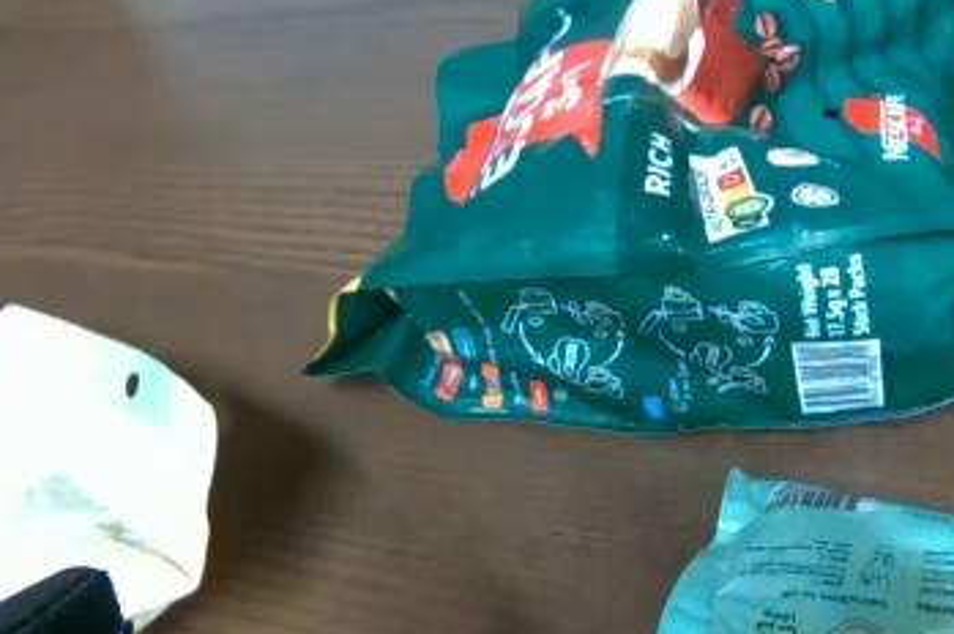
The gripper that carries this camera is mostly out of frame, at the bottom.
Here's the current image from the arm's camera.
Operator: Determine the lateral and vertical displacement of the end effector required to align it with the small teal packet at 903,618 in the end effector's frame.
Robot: 7.4 cm to the right, 6.7 cm down
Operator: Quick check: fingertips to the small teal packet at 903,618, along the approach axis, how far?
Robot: 6.7 cm
